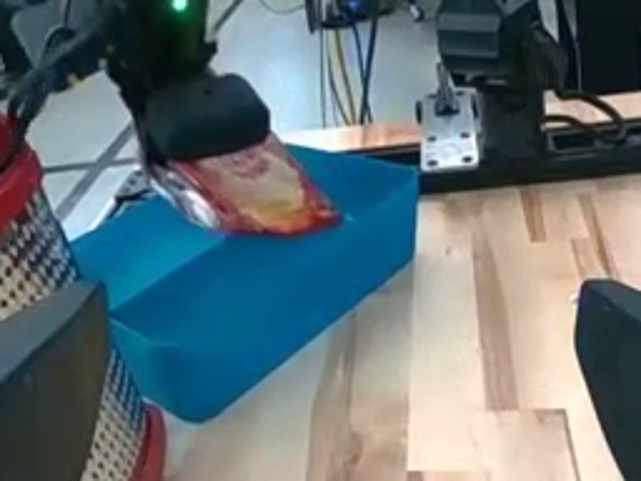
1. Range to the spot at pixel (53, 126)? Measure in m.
around 3.702 m
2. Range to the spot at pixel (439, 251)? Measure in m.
around 0.638 m
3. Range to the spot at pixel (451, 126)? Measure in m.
around 0.783 m
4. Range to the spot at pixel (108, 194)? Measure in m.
around 2.935 m
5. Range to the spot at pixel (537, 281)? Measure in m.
around 0.581 m
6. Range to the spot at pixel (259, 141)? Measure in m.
around 0.459 m
